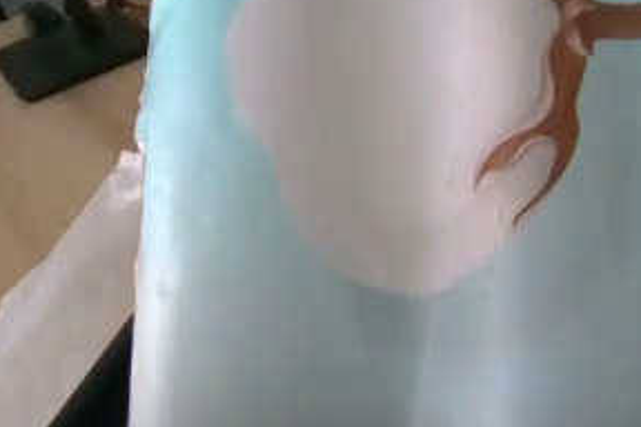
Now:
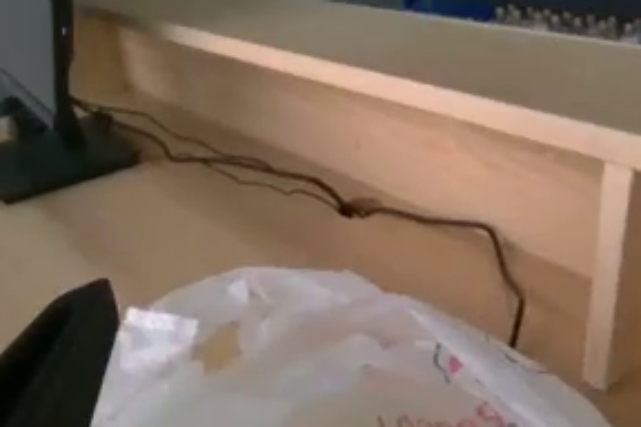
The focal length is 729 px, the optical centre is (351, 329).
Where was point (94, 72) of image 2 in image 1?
out of view
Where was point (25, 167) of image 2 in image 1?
[45, 63]
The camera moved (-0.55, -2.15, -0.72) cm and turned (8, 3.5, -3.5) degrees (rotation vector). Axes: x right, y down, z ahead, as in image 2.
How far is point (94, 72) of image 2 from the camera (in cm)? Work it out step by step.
Same point in image 1: out of view, so can't triangulate
Depth by eye ≈ 112.8 cm
